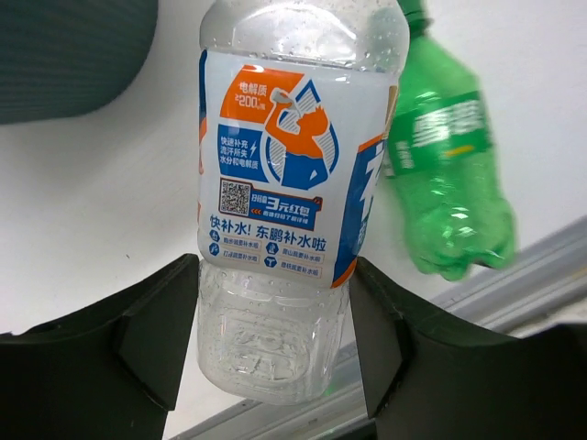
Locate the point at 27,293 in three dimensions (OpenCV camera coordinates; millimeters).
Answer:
(-225, 61, 308)

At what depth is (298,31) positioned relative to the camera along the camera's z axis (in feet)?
0.329

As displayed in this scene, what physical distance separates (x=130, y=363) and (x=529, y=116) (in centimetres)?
26.2

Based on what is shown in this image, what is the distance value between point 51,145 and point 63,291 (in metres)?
0.123

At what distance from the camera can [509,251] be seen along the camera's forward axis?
19.9cm

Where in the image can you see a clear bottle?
(284,202)

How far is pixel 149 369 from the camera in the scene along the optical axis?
0.319 ft

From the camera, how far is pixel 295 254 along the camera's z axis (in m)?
0.124

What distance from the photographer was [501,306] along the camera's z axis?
0.269 m

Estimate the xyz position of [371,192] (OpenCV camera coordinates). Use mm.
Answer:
(29, -11, 121)

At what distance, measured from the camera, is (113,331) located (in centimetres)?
7.7

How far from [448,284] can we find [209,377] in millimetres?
191

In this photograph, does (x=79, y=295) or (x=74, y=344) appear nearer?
(x=74, y=344)

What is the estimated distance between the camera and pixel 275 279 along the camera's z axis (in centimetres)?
13.1

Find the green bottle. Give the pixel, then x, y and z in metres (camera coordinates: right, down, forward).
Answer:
(449, 174), at (0.086, -0.026, 0.190)

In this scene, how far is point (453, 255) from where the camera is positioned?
0.658ft

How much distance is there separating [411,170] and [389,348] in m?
0.130

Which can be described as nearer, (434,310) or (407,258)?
(434,310)
